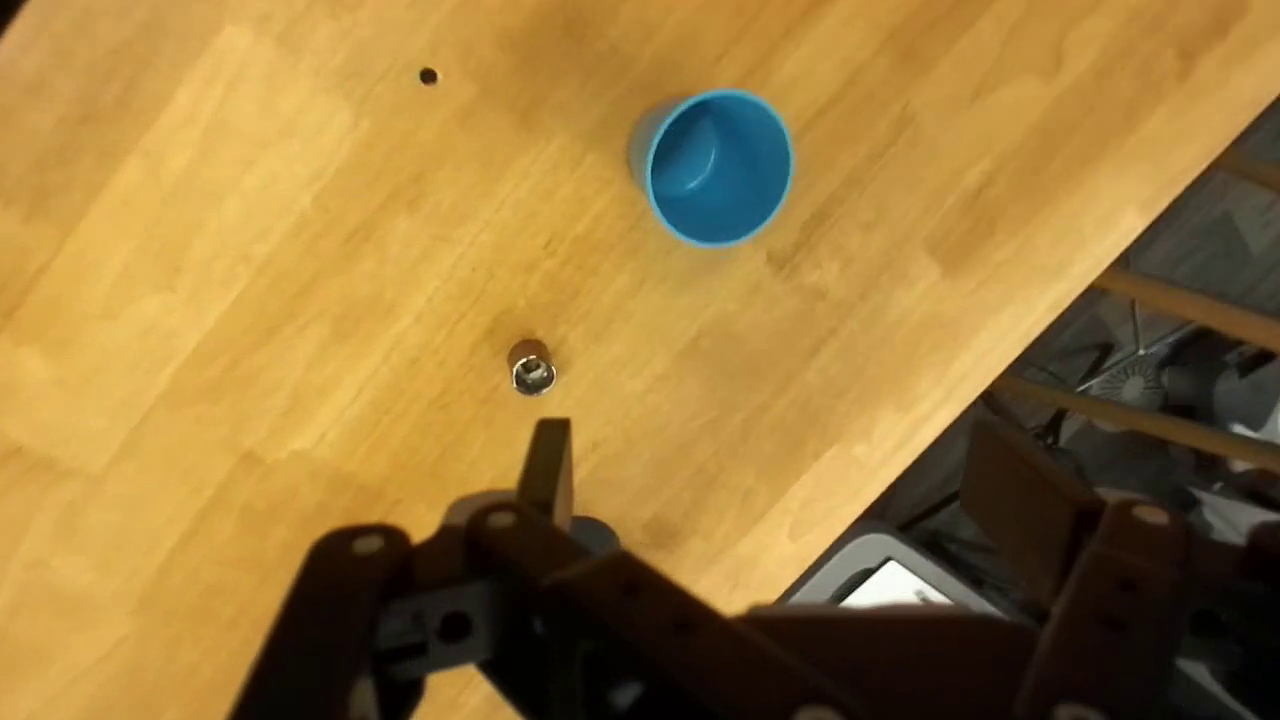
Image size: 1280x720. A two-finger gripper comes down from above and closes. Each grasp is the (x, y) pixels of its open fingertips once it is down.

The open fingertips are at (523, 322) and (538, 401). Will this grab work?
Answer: Yes

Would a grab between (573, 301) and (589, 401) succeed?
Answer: No

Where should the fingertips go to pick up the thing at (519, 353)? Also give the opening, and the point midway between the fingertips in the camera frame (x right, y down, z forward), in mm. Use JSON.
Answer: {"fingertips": [[492, 371], [568, 355]], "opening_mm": 47, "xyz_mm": [-69, 0, 451]}

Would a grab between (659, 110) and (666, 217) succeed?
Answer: No

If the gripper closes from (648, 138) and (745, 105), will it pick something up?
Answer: No

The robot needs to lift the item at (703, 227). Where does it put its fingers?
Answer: [[667, 244], [746, 77]]

